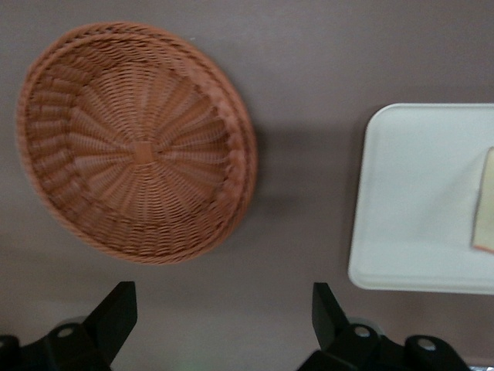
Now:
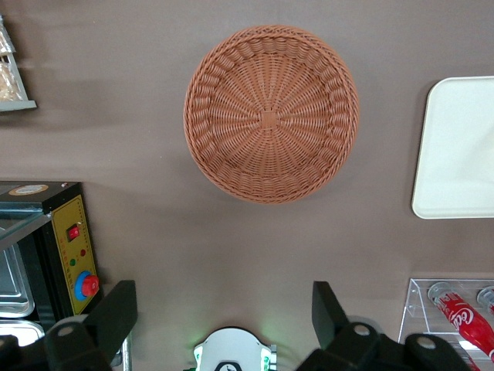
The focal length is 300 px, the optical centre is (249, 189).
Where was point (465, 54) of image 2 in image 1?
[418, 70]
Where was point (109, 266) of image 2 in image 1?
out of view
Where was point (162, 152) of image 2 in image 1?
[20, 186]
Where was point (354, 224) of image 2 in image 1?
[275, 288]
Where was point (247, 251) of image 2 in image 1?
[142, 311]
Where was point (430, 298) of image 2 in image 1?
out of view
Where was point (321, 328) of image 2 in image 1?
on the gripper
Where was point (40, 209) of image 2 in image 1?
out of view
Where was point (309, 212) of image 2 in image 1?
[215, 269]
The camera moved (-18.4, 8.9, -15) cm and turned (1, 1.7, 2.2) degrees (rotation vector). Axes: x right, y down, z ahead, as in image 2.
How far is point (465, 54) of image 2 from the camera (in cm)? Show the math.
Match in image 1: (418, 70)
Lens distortion: small
Without the rotation = (418, 70) rotated by (-1, -1.7, -2.2) degrees = (401, 72)
Parallax in x = 401 - 465 = -64 px
Pixels from centre = 401 - 249 = 152 px
Depth = (focal length * move right - pixels from centre * move ahead) / parallax = (300 * (-18.4) - 152 * (-15)) / (-64) = (-5520 - (-2280)) / (-64) = -3240 / (-64) = 50.6 cm
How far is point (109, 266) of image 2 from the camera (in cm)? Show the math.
Match in image 1: out of view, so can't triangulate
Depth ~ 67.3 cm
